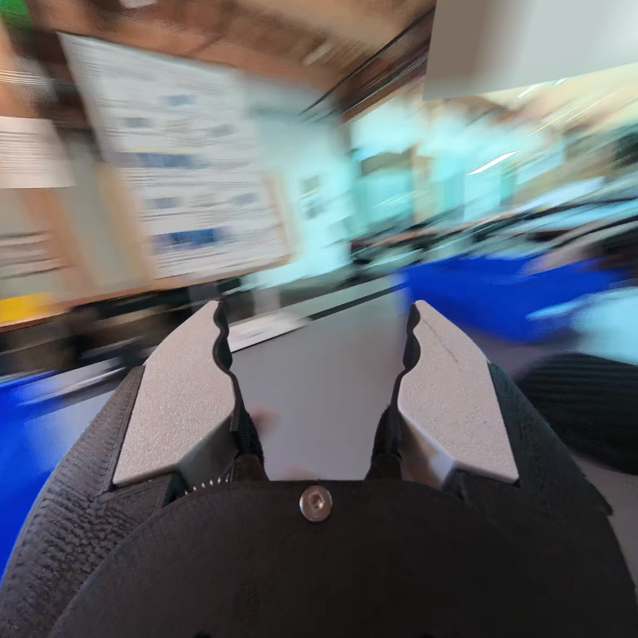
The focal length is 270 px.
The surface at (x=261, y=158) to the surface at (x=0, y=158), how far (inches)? About 97.5 in, straight-line.
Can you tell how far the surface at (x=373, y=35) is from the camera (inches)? Its depth is about 144.4 in.
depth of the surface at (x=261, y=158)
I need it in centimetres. 60.5 cm.
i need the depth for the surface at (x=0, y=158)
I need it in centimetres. Somewhere near 181.9 cm.
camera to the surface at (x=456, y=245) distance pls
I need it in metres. I'd say 4.489 m.
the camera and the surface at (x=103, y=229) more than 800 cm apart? no
